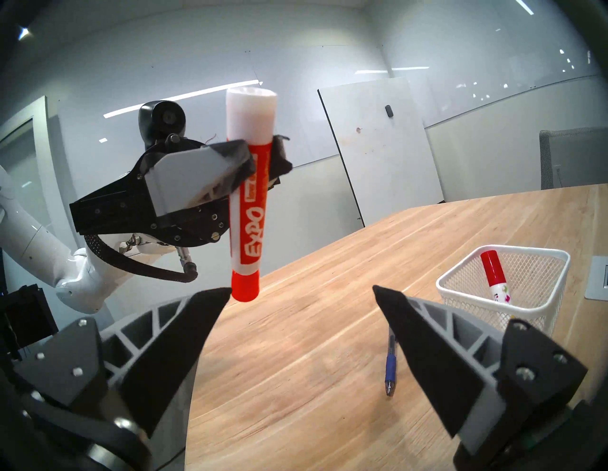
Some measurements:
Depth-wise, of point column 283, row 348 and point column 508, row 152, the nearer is point column 283, row 348.
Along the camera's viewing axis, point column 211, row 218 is 0.166 m out.
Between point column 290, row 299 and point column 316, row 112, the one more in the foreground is point column 290, row 299.
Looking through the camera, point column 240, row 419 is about 0.247 m away.
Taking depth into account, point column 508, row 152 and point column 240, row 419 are 2.788 m apart.
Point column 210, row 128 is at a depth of 1.855 m.
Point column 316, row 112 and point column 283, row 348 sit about 2.316 m from each other.
